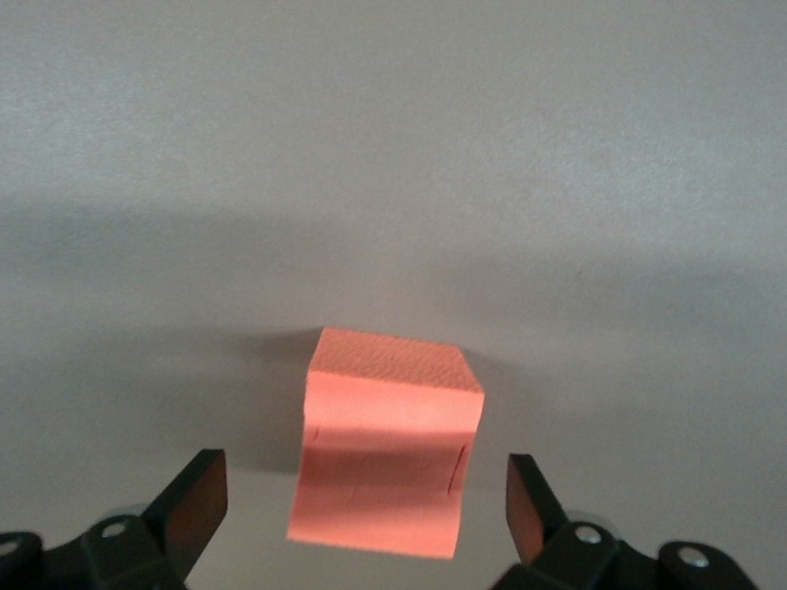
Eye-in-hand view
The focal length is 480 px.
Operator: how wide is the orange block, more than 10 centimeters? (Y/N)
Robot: N
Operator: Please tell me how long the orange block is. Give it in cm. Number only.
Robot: 7.8
